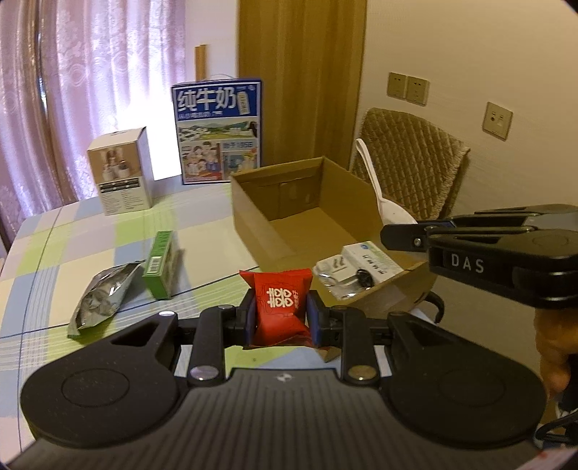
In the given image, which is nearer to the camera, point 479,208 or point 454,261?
point 454,261

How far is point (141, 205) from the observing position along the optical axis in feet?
1.988

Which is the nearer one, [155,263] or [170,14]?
[155,263]

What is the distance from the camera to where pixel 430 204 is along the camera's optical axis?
744 mm

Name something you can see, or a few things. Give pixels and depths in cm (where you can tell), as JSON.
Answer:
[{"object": "open brown cardboard box", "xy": [260, 231], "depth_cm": 40.5}, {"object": "white cube-shaped product box", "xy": [121, 170], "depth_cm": 53.8}, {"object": "handle", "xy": [370, 169]}, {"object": "slim green rectangular carton", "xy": [159, 264], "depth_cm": 39.4}, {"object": "crumpled silver foil pouch", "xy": [101, 293], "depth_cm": 34.9}]

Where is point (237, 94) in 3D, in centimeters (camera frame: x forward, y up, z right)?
(59.3, 32.5, -11.1)

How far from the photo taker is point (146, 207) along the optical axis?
613 millimetres

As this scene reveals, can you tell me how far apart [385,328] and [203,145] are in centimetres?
67.0

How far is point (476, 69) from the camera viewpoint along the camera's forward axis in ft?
1.705

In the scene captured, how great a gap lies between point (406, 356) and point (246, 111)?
25.88 inches

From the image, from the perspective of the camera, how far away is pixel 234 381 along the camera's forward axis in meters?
0.056

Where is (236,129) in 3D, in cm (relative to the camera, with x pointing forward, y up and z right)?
(64.6, 25.1, -11.9)

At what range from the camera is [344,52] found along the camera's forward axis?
82.1 centimetres

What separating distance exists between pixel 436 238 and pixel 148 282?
396 millimetres

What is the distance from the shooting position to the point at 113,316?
0.367 m

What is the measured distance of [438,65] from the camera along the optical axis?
62.6 centimetres

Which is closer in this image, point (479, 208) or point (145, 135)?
point (145, 135)

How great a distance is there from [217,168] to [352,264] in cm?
45.0
